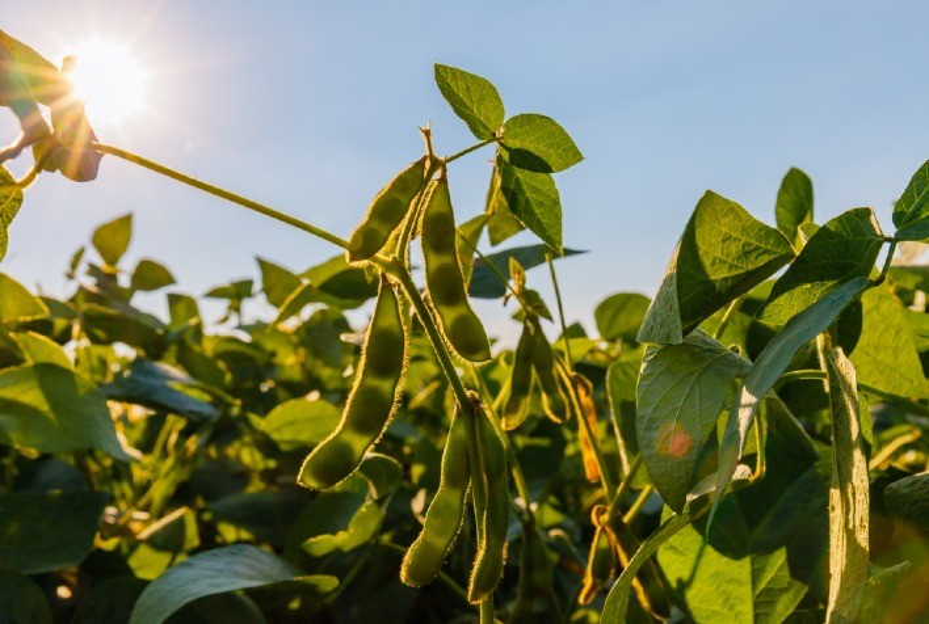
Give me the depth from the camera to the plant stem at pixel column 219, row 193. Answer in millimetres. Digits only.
328
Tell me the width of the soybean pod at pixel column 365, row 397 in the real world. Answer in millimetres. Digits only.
12
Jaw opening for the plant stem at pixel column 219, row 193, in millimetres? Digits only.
2
